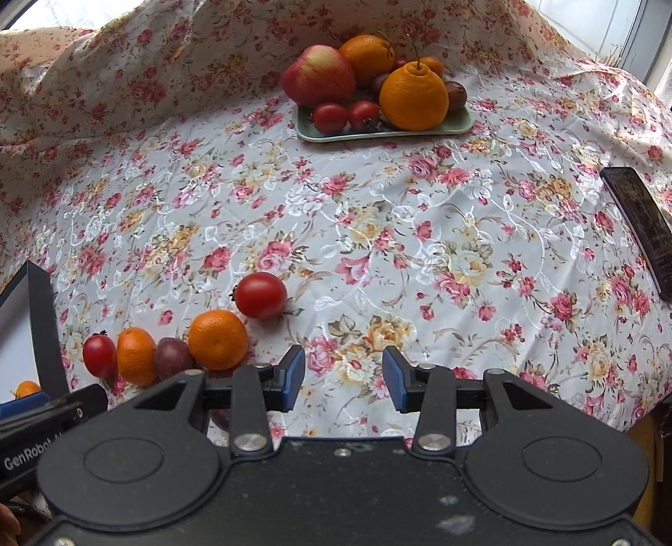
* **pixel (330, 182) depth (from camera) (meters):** 0.261
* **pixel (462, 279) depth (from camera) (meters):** 0.216
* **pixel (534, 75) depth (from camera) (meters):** 0.335
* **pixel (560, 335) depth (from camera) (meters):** 0.190
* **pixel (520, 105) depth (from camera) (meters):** 0.299
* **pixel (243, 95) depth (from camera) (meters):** 0.332
